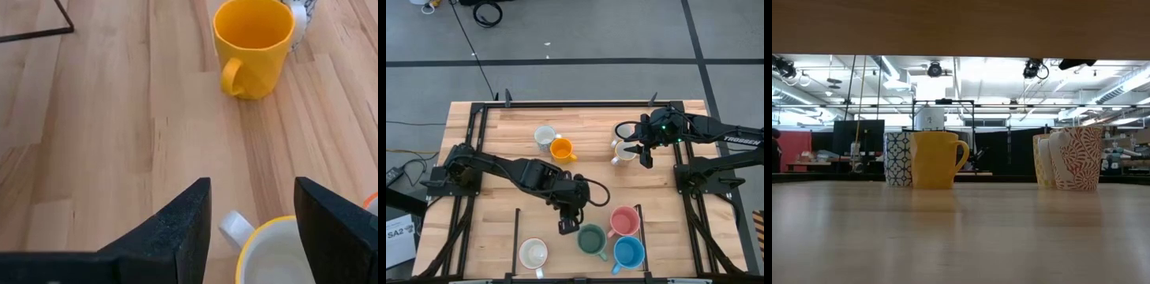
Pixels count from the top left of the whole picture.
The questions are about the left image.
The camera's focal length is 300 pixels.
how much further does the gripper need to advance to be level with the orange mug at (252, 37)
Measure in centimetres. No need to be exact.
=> 30 centimetres in the pointing direction.
